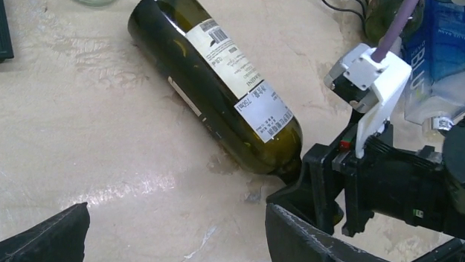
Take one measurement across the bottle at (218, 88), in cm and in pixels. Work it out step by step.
True size ~ 7.2 cm
Edge pixels: (193, 110), (250, 62)
Size in the image = sqrt((250 - 193)**2 + (110 - 62)**2) = 75 px
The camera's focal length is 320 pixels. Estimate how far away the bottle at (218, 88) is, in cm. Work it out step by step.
Distance from the camera = focal length * true size / size in the image = 320 * 7.2 / 75 = 30.7 cm
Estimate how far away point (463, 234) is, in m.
0.219
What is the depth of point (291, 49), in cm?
44.2
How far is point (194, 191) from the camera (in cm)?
32.8
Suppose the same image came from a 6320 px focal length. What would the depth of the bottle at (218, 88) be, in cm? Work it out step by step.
Distance from the camera = focal length * true size / size in the image = 6320 * 7.2 / 75 = 606.7 cm
